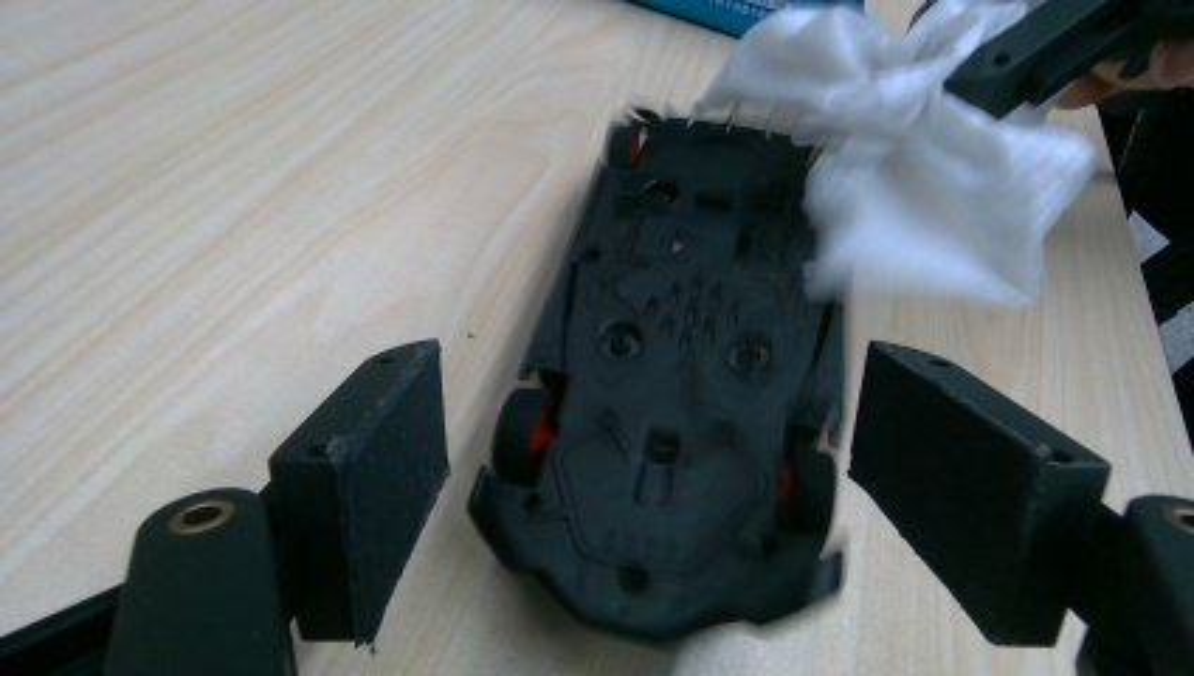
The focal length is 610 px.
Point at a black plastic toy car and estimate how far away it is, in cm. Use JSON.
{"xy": [651, 499], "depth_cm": 10.0}
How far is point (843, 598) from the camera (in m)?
0.14
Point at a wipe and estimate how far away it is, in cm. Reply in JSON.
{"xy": [947, 184], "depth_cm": 13.0}
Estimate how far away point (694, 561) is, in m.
0.09
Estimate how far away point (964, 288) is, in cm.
13.2
